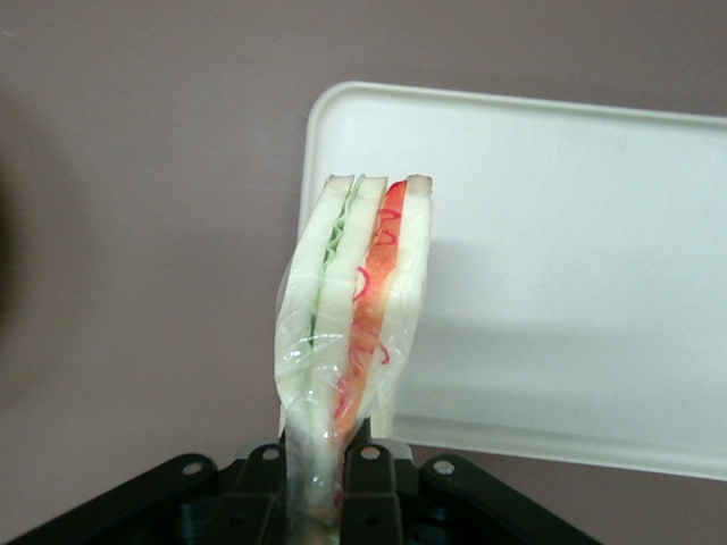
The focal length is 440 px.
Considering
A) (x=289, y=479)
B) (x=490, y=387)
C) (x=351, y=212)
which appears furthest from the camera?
(x=490, y=387)

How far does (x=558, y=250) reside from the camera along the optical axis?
0.34 metres

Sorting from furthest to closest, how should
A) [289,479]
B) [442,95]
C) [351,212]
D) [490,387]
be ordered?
[490,387] → [442,95] → [351,212] → [289,479]

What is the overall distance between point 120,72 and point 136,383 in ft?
0.81

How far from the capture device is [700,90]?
1.051 ft

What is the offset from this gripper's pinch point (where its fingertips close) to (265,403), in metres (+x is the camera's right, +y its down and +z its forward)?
(-0.071, 0.050, 0.197)

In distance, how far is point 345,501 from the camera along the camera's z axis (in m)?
0.09

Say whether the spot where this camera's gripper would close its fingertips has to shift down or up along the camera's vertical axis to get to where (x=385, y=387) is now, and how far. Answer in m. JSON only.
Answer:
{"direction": "up", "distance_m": 0.019}

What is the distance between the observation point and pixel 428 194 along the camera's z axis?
0.16m

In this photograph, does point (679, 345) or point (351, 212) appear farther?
point (679, 345)

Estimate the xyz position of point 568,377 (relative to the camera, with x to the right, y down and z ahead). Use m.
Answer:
(0.159, 0.078, 0.344)

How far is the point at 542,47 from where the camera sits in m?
0.32

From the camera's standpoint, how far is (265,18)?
0.33 meters

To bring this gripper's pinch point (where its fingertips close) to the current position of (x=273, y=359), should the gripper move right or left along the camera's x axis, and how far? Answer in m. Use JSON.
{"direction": "left", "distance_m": 0.063}

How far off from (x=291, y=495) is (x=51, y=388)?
35.2 centimetres

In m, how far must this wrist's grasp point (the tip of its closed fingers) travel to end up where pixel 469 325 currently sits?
0.20

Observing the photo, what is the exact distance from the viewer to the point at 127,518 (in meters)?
0.09

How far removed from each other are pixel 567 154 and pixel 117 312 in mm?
375

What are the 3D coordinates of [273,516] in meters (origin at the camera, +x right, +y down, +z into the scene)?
(-0.019, 0.048, 0.089)

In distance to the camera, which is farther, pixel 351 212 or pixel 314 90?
pixel 314 90

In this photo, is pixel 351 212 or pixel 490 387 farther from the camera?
pixel 490 387

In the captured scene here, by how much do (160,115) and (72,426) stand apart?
0.27 metres

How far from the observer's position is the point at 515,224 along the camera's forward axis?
334mm

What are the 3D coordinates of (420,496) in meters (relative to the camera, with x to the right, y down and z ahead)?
(0.013, 0.053, 0.106)

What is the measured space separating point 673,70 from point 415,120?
0.19m

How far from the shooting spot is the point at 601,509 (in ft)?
1.17

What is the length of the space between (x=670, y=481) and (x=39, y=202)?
0.55m
